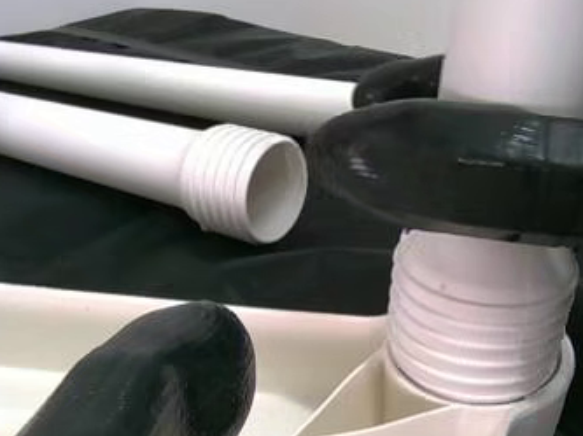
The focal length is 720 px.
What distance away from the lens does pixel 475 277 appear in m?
0.16

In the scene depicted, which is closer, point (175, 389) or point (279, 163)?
point (175, 389)

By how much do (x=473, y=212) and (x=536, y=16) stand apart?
0.133 ft

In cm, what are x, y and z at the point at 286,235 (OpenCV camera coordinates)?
(-0.2, 0.8, 31.6)

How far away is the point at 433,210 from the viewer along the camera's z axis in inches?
5.36

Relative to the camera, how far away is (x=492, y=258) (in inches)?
6.09

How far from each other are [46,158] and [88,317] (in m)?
0.15

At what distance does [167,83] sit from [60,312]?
0.715 ft

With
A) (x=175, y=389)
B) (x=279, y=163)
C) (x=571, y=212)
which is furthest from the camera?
(x=279, y=163)

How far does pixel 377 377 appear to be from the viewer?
191 mm

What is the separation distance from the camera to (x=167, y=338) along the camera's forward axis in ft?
0.27

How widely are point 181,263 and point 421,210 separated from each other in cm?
17.7

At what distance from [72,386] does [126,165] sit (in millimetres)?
256

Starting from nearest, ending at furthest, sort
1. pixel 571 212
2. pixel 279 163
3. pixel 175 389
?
pixel 175 389 → pixel 571 212 → pixel 279 163

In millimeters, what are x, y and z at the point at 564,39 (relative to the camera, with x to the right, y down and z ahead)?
(53, -35, 136)

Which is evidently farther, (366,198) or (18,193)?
(18,193)

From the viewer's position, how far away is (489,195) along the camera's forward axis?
129 mm

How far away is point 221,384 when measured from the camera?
0.09 meters

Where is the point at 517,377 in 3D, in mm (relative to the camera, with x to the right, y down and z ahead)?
(57, 40, 171)

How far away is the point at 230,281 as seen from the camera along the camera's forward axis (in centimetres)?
28.7

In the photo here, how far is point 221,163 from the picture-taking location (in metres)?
0.30

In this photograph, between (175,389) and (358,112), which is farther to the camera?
(358,112)
